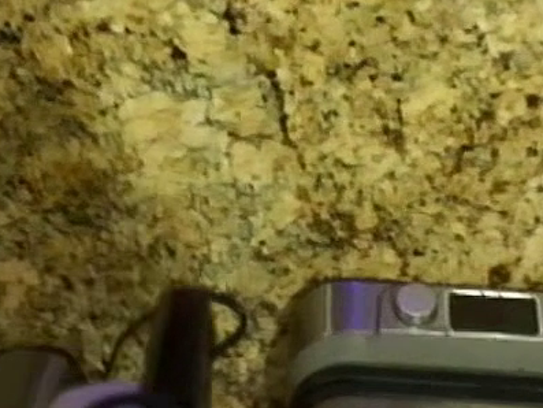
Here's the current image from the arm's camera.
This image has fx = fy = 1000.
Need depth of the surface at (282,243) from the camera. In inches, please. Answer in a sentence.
From the lens, the surface at (282,243) is about 30.4 in away.
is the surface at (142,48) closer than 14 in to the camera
Nope
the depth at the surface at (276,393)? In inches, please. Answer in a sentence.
Seen from the camera, the surface at (276,393) lies at a depth of 33.7 in.
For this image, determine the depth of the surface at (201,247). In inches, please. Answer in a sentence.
In this image, the depth of the surface at (201,247) is roughly 30.6 in.
